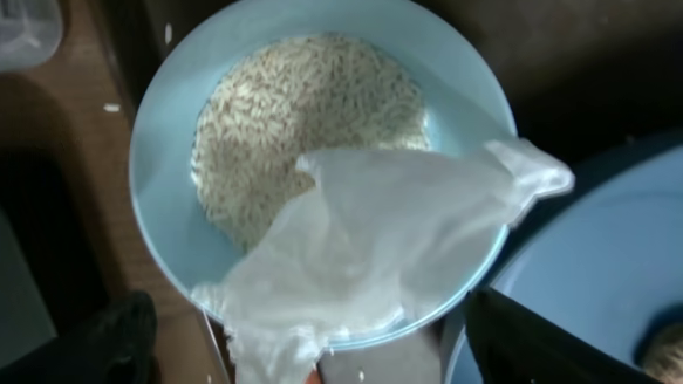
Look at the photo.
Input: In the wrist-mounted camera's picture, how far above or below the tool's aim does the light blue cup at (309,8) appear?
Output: Up: 67 millimetres
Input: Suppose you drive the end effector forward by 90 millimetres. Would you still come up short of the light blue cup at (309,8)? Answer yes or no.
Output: No
